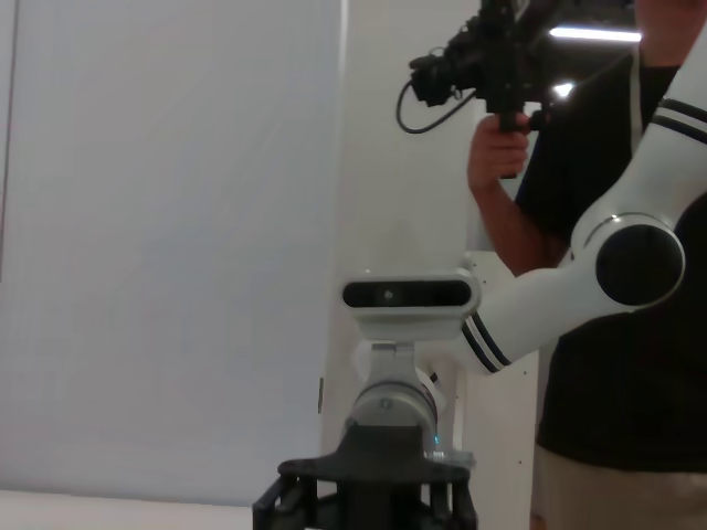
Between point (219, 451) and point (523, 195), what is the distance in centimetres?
56.1

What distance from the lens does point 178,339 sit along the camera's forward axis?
2.545 feet

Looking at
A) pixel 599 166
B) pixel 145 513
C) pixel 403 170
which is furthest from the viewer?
pixel 403 170

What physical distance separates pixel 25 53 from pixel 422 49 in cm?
92.1

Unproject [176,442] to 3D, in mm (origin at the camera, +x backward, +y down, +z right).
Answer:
(-778, 201, -195)

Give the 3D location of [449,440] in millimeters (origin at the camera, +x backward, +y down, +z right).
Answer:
(-1495, 382, 227)

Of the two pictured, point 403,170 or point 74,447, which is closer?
point 74,447

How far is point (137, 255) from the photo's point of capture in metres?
0.773

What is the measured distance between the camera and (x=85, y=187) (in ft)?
2.527

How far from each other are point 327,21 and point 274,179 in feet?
0.622

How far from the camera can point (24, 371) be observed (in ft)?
2.534

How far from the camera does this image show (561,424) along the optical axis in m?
0.884

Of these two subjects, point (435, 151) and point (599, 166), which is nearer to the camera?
point (599, 166)

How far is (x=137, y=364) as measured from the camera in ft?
2.546

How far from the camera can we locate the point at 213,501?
0.776 m

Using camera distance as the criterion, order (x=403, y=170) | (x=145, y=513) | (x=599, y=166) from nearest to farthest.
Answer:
(x=145, y=513), (x=599, y=166), (x=403, y=170)

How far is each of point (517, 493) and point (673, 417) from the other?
80.3 centimetres

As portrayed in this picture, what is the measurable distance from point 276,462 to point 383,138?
2.888ft

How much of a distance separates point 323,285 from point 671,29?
0.525 meters

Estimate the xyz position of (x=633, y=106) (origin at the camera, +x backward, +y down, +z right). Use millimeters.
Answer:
(-861, -205, 364)

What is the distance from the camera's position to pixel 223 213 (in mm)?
773

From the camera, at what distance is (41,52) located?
765 mm

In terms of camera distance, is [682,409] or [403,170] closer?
[682,409]
